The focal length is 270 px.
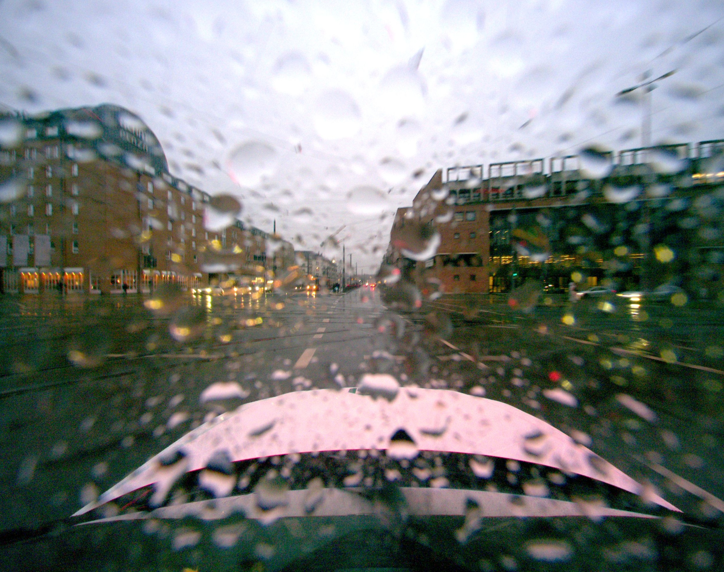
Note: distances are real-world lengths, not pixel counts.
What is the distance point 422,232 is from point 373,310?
139ft

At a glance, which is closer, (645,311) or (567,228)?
(645,311)

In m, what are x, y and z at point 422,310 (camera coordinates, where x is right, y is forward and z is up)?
(3.23, 15.85, -1.52)

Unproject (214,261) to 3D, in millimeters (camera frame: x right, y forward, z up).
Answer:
(-36470, 64672, 5349)

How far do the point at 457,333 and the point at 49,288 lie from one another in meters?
59.1

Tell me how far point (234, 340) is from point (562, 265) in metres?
42.3

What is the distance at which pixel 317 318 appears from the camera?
504 inches

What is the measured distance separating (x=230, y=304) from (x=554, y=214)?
46675 millimetres

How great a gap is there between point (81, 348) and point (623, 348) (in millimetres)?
13184

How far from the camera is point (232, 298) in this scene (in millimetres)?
38357

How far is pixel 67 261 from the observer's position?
1554 inches

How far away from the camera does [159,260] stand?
4831 centimetres

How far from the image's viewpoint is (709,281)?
1376 inches

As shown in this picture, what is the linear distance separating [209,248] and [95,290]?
2536 cm

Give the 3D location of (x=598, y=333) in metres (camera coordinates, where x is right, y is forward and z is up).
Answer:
(7.31, 8.56, -1.51)

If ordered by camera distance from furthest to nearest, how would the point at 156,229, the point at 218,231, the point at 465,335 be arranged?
the point at 218,231 → the point at 156,229 → the point at 465,335

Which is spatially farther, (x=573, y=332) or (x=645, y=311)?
(x=645, y=311)

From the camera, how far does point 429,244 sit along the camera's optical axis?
49.3 m

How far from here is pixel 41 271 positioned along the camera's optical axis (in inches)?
1576

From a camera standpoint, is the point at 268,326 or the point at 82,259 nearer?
the point at 268,326

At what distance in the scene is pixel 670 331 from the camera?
338 inches

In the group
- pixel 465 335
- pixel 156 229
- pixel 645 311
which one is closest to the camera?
pixel 465 335

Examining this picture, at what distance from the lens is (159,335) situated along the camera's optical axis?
27.3 feet
